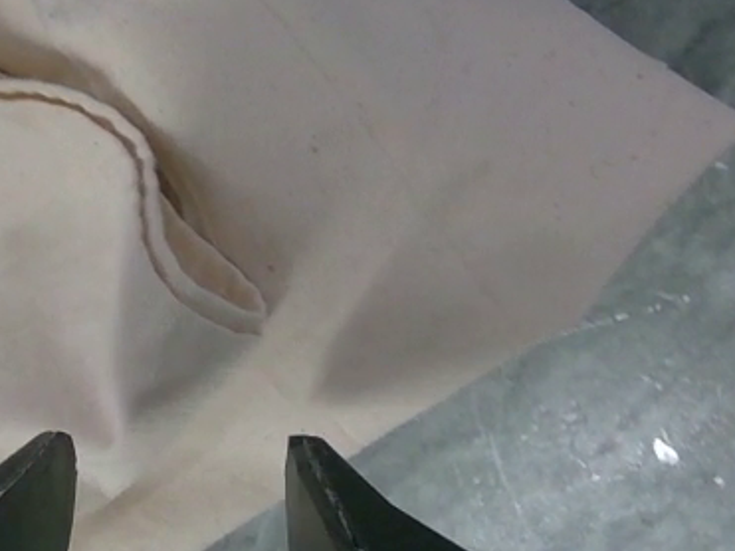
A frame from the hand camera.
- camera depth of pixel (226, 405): 7.0 inches
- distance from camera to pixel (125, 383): 7.0 inches
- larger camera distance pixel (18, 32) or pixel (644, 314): pixel (644, 314)
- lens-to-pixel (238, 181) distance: 6.8 inches
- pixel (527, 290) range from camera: 6.4 inches
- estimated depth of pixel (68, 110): 7.1 inches
